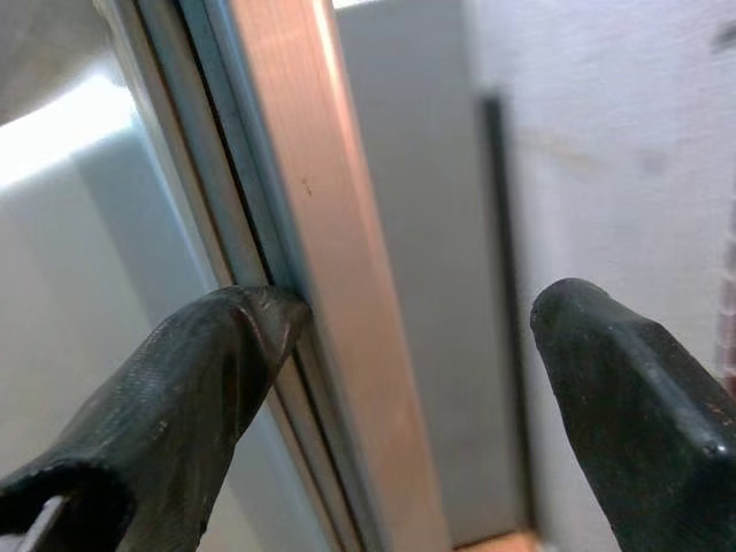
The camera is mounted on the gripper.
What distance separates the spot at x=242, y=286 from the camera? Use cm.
8.8 centimetres from the camera.
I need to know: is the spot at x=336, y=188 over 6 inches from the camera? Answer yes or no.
No
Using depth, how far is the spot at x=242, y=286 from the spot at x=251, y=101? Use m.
Roughly 0.034 metres.
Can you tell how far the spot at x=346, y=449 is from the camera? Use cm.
The depth is 11.3 centimetres.
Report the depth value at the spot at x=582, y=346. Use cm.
Estimated at 7.9 centimetres.
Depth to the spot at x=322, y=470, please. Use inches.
About 4.5 inches from the camera.
